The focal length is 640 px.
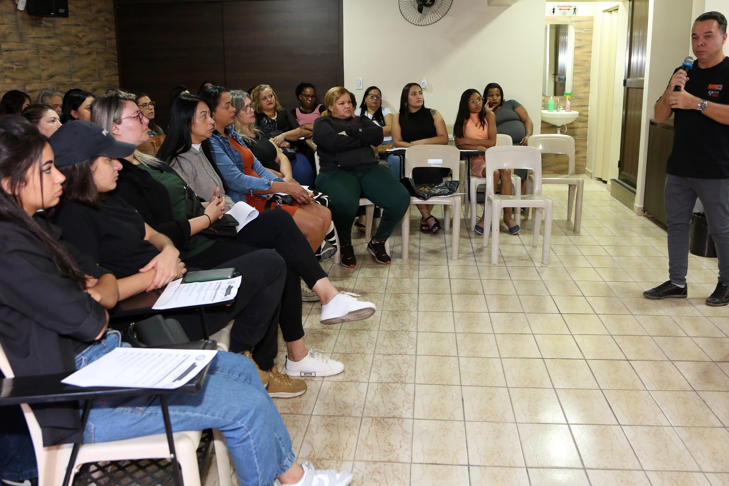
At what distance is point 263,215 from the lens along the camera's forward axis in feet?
9.46

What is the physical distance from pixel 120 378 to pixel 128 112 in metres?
1.36

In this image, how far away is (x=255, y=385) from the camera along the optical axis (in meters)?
1.79

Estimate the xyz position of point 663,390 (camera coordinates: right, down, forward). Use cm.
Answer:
(119, 58, 253)

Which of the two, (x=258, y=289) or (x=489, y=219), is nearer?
(x=258, y=289)

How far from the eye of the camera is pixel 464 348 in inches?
117

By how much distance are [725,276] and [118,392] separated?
10.4ft

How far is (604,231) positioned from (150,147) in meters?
3.44

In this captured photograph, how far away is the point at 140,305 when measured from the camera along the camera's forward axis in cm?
184

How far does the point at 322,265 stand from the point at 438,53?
3.08 metres

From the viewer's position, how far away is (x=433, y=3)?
20.5 ft

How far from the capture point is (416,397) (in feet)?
8.28

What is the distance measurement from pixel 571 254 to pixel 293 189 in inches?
81.8

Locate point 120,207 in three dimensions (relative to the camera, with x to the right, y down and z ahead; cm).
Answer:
(-78, -11, 205)

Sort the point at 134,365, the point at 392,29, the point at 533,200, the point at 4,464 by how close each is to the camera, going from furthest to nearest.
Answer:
1. the point at 392,29
2. the point at 533,200
3. the point at 4,464
4. the point at 134,365

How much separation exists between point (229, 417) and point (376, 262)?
2801mm

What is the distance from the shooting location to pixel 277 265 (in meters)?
2.36

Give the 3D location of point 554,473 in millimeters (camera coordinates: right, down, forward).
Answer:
(600, 730, 2023)

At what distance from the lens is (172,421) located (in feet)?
5.22

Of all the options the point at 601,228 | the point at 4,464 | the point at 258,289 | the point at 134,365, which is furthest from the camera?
the point at 601,228

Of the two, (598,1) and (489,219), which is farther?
(598,1)

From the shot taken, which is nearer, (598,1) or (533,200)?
(533,200)

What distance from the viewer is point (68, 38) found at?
5.98 meters
